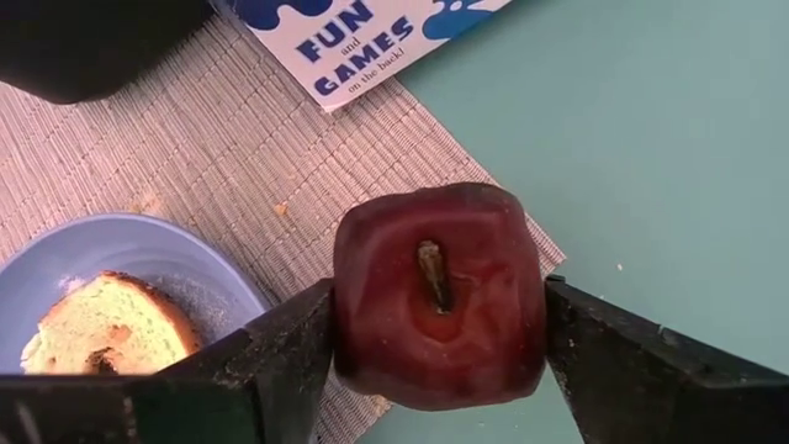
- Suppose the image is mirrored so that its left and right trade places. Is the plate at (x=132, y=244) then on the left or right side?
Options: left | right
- right
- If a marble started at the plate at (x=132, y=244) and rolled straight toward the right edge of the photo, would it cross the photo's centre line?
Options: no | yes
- yes
